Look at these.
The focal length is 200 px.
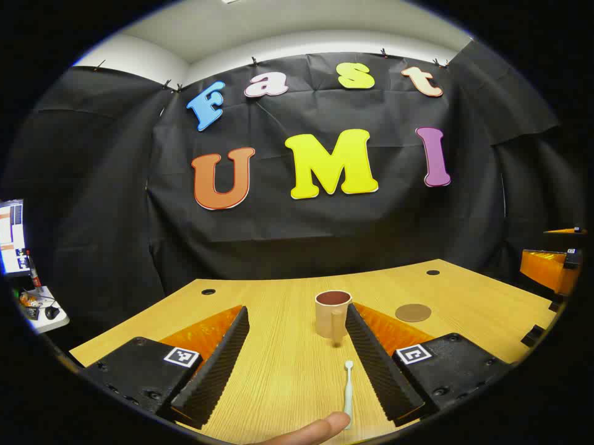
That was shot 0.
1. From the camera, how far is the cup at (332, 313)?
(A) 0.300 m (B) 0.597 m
(A) 0.300 m
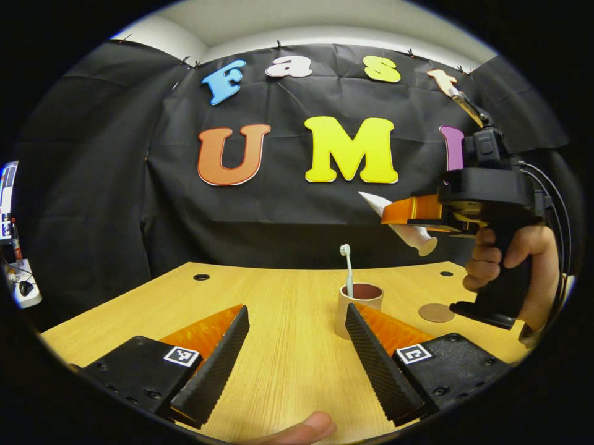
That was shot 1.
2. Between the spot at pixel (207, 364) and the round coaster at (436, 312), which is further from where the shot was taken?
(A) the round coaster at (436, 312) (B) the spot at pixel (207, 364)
(A) the round coaster at (436, 312)
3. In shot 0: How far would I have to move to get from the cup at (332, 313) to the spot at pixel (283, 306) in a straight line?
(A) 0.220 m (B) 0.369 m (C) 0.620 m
(A) 0.220 m
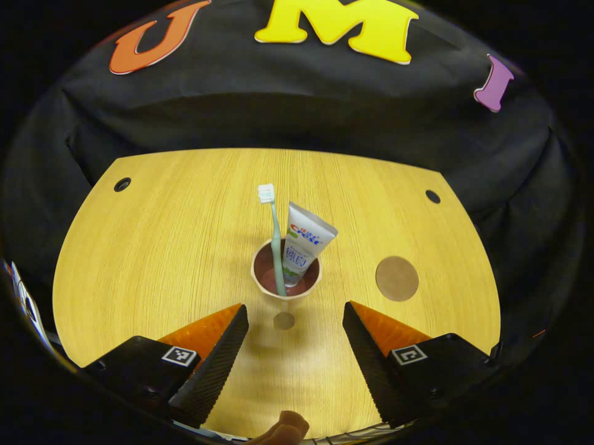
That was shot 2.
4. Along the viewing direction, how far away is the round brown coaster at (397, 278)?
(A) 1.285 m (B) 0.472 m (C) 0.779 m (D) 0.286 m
(D) 0.286 m
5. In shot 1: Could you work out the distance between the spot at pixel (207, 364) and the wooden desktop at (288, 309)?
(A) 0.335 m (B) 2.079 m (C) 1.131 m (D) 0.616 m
(A) 0.335 m
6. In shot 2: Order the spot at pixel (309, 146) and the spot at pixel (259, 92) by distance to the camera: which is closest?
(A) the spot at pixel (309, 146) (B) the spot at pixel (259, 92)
(B) the spot at pixel (259, 92)
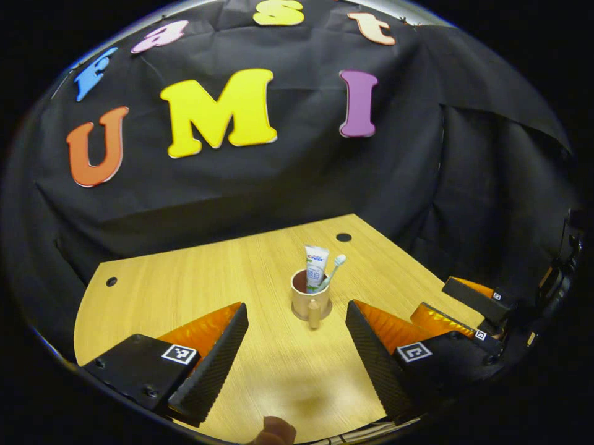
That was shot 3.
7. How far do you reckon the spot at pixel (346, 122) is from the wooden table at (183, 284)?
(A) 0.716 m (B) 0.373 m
(A) 0.716 m
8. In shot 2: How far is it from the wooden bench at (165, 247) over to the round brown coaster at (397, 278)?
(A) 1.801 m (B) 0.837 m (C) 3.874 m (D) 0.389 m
(D) 0.389 m
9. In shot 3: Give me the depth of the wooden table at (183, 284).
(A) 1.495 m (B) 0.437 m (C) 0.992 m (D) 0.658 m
(B) 0.437 m
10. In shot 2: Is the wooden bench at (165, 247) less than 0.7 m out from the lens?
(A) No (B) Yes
(B) Yes
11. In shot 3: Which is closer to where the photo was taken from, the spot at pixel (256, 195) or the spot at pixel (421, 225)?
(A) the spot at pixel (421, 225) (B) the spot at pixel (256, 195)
(B) the spot at pixel (256, 195)
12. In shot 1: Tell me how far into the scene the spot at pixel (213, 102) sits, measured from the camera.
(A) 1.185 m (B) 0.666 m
(B) 0.666 m
